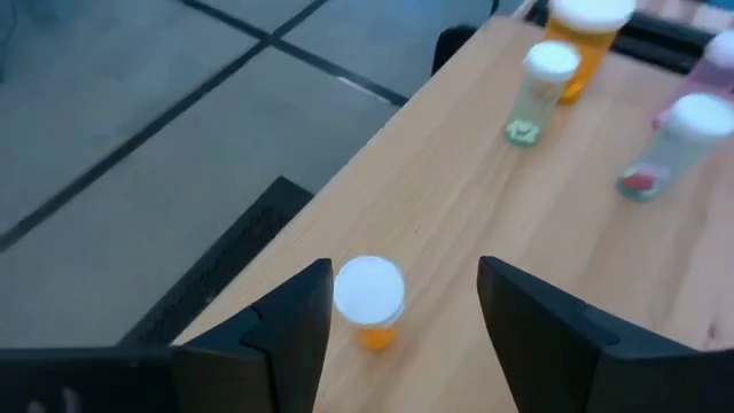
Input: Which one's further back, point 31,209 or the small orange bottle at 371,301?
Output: point 31,209
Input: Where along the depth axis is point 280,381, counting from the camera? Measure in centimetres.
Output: 6.4
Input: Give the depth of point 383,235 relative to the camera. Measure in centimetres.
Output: 21.4
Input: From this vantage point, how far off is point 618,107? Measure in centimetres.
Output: 25.7
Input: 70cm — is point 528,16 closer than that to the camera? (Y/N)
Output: Y
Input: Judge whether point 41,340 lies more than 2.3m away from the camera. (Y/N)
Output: N
